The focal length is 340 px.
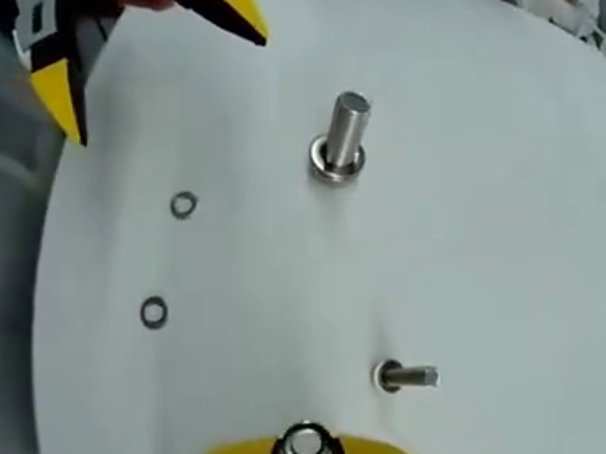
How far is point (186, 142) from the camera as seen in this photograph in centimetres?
23.8

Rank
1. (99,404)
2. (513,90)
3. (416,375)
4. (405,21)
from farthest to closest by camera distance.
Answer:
(405,21)
(513,90)
(99,404)
(416,375)

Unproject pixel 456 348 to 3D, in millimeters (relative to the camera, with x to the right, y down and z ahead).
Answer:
(99, 74, 193)

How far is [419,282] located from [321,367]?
83mm

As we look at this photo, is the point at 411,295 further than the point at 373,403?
Yes

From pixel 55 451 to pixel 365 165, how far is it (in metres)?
0.292

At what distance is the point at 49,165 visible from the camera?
8.98 inches

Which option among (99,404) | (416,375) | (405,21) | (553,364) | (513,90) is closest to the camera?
(416,375)

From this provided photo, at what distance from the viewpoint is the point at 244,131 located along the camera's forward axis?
0.244 m

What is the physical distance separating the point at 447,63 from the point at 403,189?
18.4cm

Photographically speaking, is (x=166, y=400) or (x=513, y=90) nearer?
(x=166, y=400)

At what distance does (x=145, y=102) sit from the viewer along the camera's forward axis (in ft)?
0.833

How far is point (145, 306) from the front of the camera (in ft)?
0.615

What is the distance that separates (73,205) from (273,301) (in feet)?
0.542

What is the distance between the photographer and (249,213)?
0.217 meters

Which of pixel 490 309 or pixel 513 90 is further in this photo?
pixel 513 90

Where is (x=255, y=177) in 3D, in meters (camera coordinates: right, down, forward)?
(-0.032, -0.034, 0.228)

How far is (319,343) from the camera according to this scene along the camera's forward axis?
0.616 ft

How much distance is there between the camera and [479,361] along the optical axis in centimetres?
19.0

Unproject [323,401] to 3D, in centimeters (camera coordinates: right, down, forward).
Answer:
(1.2, 9.7, 17.4)

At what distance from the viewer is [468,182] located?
0.805ft

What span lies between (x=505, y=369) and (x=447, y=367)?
49mm

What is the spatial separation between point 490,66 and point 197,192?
1.134 feet
